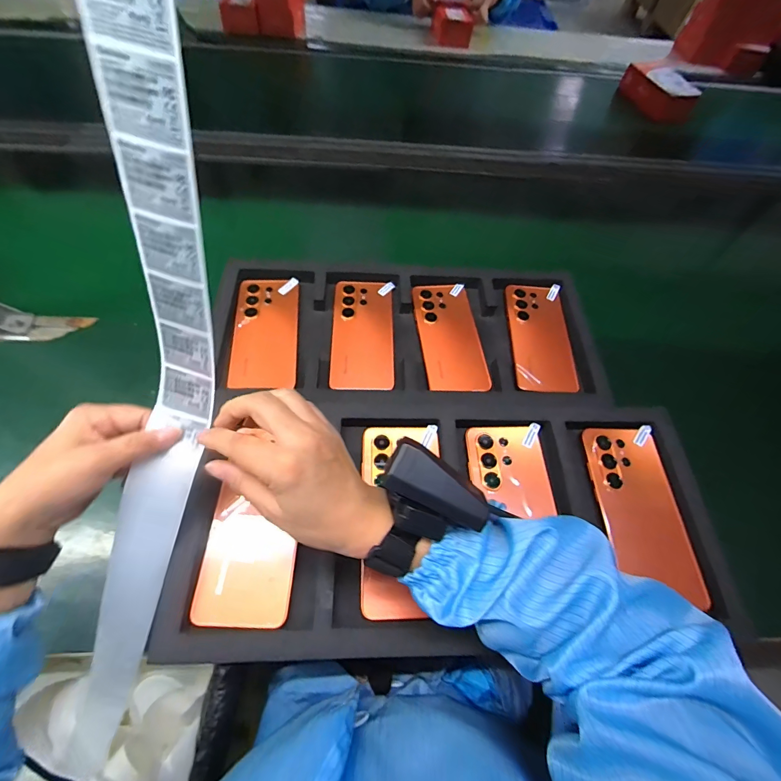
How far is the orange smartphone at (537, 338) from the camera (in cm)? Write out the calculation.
Edges: (534, 286), (549, 392)
Physical span across the line of sight ≈ 14.3 cm
Span in the image = √((549 − 534)² + (392 − 286)²) = 107 px
Focal length ≈ 380 px
Distance = focal length × physical span / span in the image = 380 × 14.3 / 107 = 50.8 cm
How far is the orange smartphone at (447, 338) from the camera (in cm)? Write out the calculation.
Edges: (440, 285), (461, 392)
Physical span across the line of sight ≈ 14.3 cm
Span in the image = √((461 − 440)² + (392 − 285)²) = 109 px
Distance = focal length × physical span / span in the image = 380 × 14.3 / 109 = 49.9 cm
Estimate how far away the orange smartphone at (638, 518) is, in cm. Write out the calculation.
Edges: (642, 425), (707, 611)
Physical span across the line of sight ≈ 19.6 cm
Span in the image = √((707 − 642)² + (611 − 425)²) = 197 px
Distance = focal length × physical span / span in the image = 380 × 19.6 / 197 = 37.8 cm
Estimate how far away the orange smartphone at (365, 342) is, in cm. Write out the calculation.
Edges: (363, 281), (361, 390)
Physical span across the line of sight ≈ 14.1 cm
Span in the image = √((363 − 361)² + (390 − 281)²) = 109 px
Distance = focal length × physical span / span in the image = 380 × 14.1 / 109 = 49.2 cm
